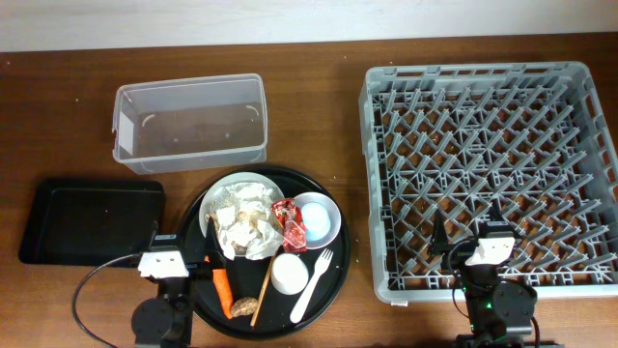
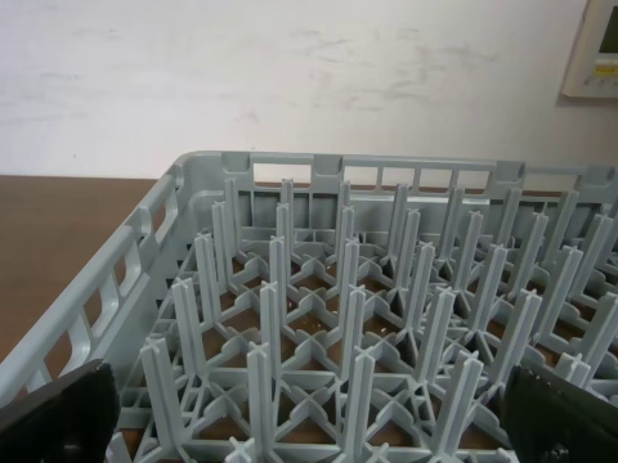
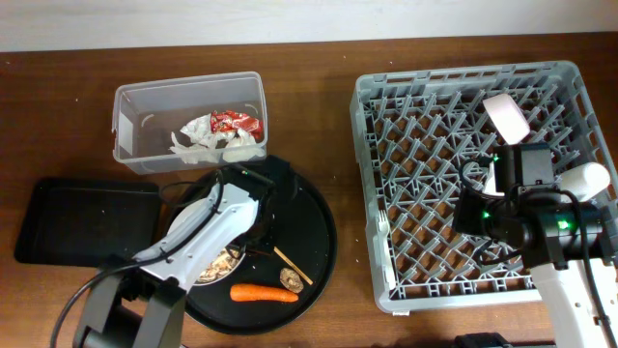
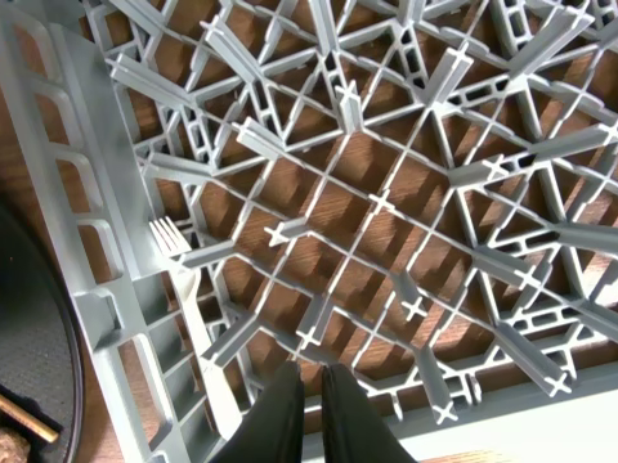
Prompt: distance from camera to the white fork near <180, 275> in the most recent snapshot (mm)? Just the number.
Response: 273

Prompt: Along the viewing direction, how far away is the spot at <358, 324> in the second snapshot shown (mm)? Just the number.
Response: 243

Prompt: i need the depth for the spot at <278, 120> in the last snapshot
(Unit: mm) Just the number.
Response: 269

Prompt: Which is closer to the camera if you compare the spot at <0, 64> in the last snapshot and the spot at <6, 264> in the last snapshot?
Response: spot at <0, 64> in the last snapshot

